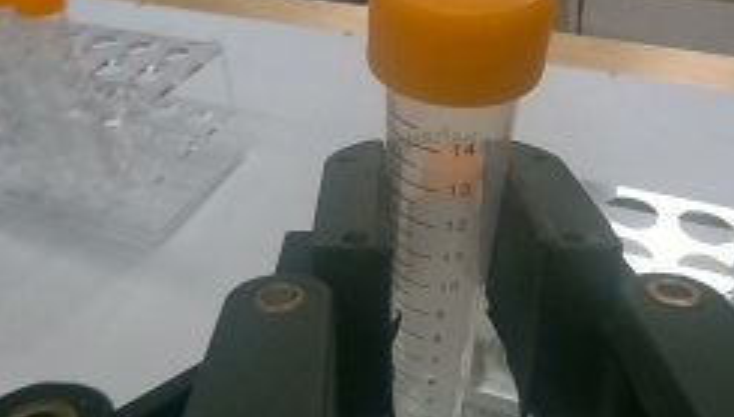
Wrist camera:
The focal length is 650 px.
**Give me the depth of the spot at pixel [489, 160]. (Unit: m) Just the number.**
0.079

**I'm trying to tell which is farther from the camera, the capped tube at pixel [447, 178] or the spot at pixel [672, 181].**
spot at pixel [672, 181]

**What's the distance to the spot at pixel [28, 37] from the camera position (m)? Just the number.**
0.293

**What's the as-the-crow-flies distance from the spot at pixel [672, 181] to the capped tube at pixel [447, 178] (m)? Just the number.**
0.309

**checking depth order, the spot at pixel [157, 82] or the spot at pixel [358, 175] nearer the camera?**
spot at pixel [358, 175]

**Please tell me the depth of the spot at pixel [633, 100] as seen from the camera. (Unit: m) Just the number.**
0.414

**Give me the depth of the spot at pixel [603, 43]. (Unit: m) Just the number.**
0.525

